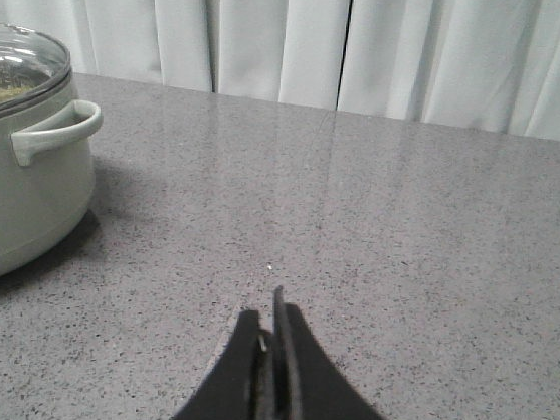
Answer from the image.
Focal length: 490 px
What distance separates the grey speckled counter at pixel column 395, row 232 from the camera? 47.9 cm
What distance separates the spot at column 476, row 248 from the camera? 46.6 cm
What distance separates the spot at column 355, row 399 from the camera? 7.7 cm
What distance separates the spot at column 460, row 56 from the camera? 67.9 cm
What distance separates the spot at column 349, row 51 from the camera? 71.3 cm
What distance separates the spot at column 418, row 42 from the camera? 68.4 cm
